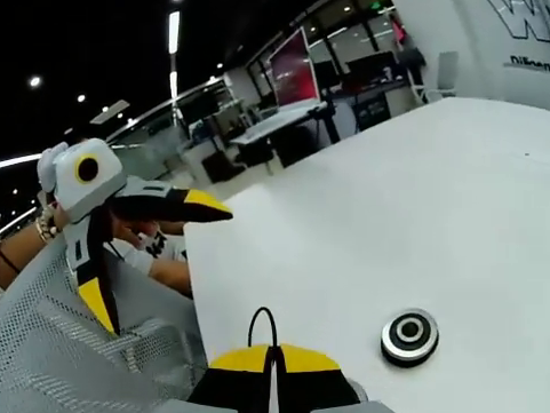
| greater camera distance (pixel (309,70), pixel (425,64)) | pixel (425,64) |
| greater camera distance (pixel (305,17), pixel (248,344)) | pixel (305,17) |
| estimated depth of pixel (89,148) | 17 centimetres |
